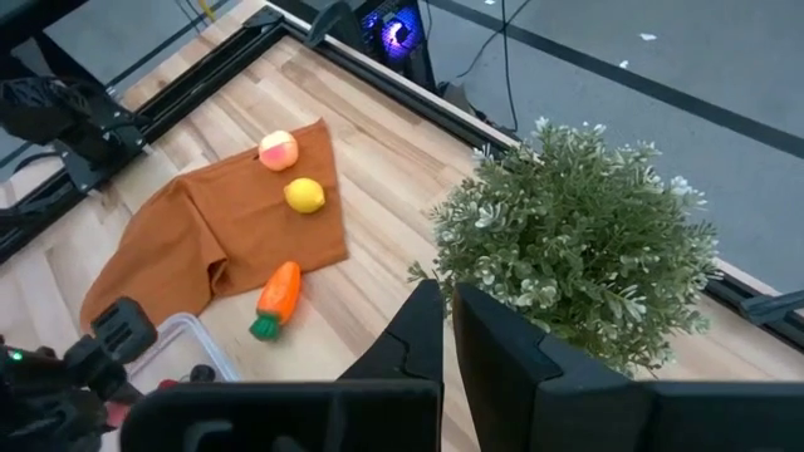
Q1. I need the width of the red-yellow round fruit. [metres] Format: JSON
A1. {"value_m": 0.053}

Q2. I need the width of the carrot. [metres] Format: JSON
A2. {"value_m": 0.041}

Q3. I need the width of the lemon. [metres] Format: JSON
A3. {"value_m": 0.051}

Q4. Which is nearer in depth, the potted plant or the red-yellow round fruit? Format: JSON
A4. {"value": "potted plant"}

